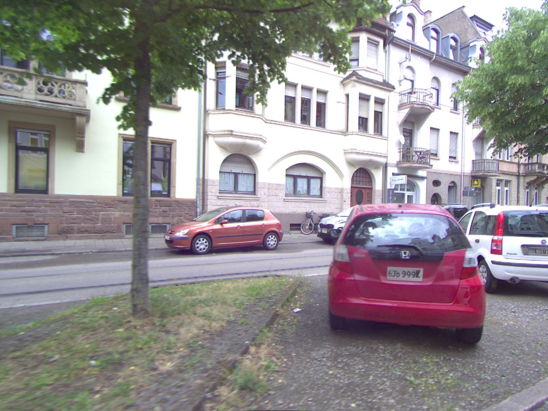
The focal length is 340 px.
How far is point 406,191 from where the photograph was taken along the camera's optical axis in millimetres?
24542

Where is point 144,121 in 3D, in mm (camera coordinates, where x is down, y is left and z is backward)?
(-859, 1379, -3605)

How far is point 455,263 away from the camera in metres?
3.39

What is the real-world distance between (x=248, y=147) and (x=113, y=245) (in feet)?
23.9

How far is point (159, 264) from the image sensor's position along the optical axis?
798cm

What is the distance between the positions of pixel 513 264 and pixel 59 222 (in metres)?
13.6

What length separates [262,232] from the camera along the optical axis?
11958mm

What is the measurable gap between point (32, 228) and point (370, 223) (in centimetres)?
1230

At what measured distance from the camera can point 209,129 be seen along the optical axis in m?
14.9

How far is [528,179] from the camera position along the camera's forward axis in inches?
1186

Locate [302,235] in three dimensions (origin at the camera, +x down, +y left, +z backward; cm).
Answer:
(133, -134, -1580)

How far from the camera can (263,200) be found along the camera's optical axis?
649 inches

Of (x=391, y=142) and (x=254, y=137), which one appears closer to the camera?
(x=254, y=137)

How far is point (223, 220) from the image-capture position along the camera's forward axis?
11.1 m

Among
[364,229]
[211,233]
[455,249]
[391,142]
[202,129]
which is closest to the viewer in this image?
[455,249]

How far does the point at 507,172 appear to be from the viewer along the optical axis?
28.5 metres

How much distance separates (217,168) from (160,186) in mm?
2676

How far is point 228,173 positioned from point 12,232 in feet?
27.8

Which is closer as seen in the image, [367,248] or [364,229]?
[367,248]

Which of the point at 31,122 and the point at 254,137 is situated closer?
the point at 31,122

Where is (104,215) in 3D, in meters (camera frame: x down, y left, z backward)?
(0.39, 6.55, -13.02)

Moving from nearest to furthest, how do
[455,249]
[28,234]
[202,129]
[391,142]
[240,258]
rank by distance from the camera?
[455,249] → [240,258] → [28,234] → [202,129] → [391,142]

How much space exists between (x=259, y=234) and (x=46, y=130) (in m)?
8.56
